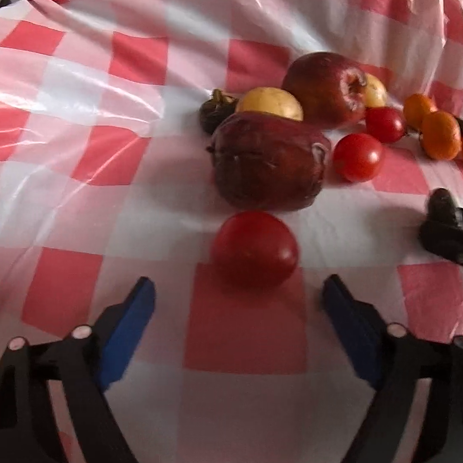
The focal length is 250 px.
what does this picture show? A two-fingered gripper reaching toward a small red round fruit on a checkered cloth, with more colorful produce behind it.
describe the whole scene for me A gripper with two dark, blue-padded fingers is open around a small shiny red round fruit on a red and white checkered cloth. Behind it is a loose cluster of dark red, yellow, red and orange produce. Another dark object sits at the right edge.
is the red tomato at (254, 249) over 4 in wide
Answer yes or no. No.
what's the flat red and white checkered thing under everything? A checkered tablecloth
